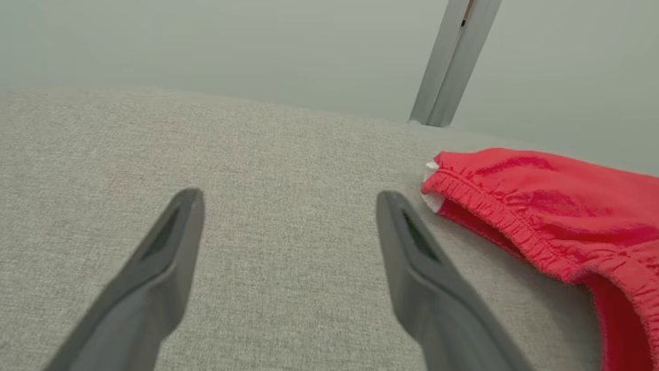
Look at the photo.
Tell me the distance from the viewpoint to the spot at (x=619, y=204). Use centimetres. 28.2 centimetres
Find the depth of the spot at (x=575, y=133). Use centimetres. 81.2 centimetres
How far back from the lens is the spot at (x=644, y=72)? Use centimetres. 75.5 centimetres
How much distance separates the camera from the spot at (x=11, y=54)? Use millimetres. 662 millimetres
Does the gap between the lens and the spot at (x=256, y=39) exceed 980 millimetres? no
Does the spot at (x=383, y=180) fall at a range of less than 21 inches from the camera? yes
